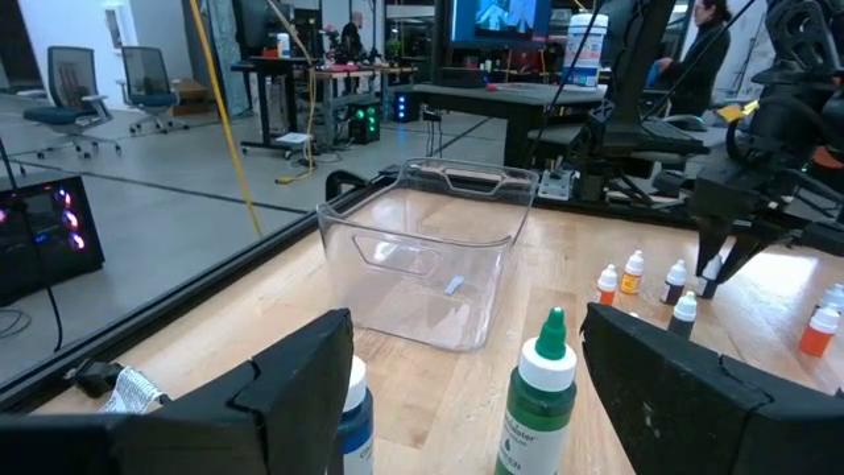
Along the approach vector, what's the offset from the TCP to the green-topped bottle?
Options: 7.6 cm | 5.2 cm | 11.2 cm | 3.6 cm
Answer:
7.6 cm
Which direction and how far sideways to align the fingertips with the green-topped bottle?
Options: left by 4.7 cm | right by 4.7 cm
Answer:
right by 4.7 cm
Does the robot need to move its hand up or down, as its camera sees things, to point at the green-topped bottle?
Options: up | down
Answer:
down
